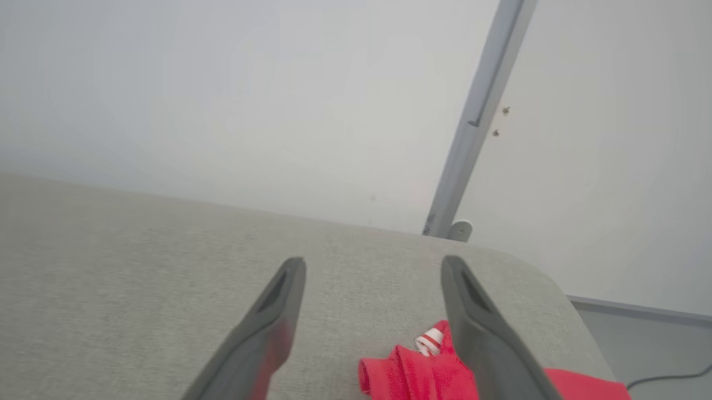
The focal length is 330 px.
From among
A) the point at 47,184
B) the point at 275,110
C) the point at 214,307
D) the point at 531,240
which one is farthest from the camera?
the point at 531,240

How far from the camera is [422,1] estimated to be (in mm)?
447

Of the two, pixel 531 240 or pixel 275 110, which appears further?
pixel 531 240

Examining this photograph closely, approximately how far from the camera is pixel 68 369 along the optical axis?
22.5 centimetres

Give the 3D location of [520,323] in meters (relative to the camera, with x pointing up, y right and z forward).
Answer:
(-0.128, 0.171, 0.338)

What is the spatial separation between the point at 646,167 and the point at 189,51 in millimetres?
799

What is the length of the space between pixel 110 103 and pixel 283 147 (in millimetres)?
261

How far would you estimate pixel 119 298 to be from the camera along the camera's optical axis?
27.9 centimetres

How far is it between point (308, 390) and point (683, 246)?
0.89m

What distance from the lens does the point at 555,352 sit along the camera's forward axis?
1.030 ft

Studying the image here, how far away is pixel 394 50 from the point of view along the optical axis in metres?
0.48

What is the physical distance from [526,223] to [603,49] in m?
0.33

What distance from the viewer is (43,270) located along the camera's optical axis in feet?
0.96

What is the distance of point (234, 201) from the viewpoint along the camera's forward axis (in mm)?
608

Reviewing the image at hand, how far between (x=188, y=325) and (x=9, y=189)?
326mm

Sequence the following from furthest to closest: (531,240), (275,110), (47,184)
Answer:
(531,240) > (275,110) > (47,184)

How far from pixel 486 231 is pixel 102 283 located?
61.9 cm

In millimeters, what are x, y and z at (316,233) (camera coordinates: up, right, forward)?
(-40, -49, 405)

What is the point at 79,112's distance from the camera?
51.0cm

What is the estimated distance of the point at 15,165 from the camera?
1.774ft

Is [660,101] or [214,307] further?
[660,101]

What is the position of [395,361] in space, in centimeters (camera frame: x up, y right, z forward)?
(-11.6, 2.8, 23.6)
